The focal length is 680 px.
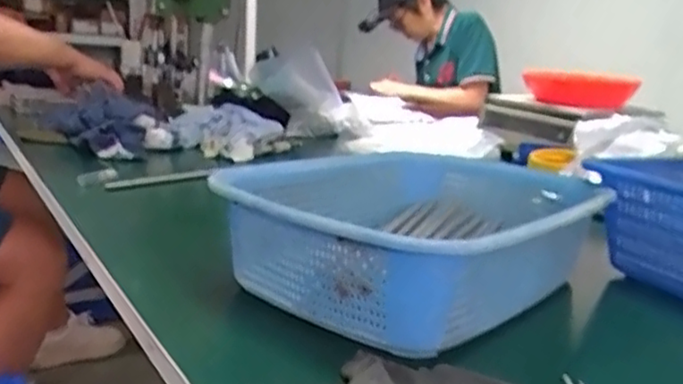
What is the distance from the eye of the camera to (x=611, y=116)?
893mm

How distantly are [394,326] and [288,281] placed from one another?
85mm

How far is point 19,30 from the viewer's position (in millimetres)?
1067

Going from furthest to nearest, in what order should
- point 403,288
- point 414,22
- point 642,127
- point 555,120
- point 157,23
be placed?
point 414,22, point 157,23, point 555,120, point 642,127, point 403,288

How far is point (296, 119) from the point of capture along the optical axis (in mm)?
1232

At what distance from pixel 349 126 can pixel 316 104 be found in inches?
3.00

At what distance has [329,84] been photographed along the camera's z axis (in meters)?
1.214

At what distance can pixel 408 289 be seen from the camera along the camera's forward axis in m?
0.426

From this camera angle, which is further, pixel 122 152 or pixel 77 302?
pixel 77 302

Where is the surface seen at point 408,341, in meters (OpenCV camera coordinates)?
(0.044, 0.098, 0.445)

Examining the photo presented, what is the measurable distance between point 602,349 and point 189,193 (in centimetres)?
82.3

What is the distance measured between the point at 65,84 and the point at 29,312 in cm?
43.4

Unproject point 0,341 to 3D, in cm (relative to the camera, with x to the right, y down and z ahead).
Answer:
(-65.5, 28.8, 130.3)

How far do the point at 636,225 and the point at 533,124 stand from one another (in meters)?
0.465

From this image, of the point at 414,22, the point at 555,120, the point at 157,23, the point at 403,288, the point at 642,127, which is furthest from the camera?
the point at 414,22

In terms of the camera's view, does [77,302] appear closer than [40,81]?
No

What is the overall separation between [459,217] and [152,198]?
73.1 cm

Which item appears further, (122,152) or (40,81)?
(40,81)

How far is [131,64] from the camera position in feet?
5.216

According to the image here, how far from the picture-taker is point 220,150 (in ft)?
3.309

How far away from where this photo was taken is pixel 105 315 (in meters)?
1.628

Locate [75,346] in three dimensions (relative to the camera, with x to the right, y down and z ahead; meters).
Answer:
(-0.700, 0.408, 1.787)

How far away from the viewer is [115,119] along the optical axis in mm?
953
